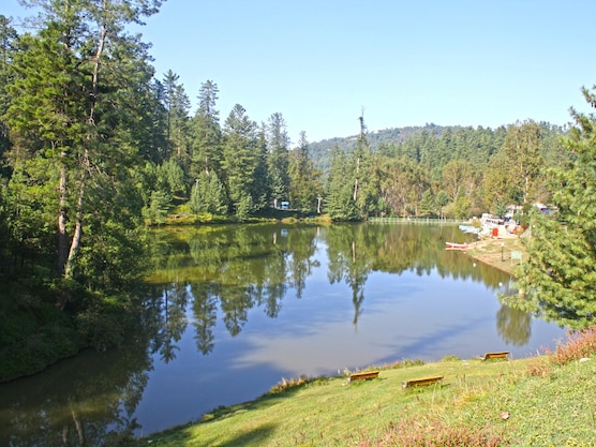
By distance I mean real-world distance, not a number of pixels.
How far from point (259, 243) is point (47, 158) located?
38415mm

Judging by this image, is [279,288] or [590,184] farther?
[279,288]

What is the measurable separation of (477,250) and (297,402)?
4795cm

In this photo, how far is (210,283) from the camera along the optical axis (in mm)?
35417

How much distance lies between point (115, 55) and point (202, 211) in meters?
55.2

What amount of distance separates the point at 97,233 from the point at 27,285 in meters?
3.66

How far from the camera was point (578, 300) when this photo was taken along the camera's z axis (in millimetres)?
16254

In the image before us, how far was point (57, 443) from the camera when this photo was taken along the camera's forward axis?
1365 cm

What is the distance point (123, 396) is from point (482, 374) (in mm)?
12162

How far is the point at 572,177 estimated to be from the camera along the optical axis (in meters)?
17.0

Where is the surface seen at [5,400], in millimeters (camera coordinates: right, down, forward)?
(-9717, 5886, 16124)

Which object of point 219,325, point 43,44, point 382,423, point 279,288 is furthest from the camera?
point 279,288

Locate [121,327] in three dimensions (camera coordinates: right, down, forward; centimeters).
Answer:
(-801, 473, 2197)

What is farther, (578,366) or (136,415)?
(136,415)

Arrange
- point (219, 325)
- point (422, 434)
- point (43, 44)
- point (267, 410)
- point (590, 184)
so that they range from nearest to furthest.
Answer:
1. point (422, 434)
2. point (267, 410)
3. point (590, 184)
4. point (43, 44)
5. point (219, 325)

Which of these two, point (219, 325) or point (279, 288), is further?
point (279, 288)

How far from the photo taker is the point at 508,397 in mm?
8334

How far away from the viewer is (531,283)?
1776cm

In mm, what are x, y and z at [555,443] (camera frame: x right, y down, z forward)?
(3506, 2989, 6508)

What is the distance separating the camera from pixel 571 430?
673 cm

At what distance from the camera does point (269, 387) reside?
18.1 meters

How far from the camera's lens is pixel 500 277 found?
42055 mm

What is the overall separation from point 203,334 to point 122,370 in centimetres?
530
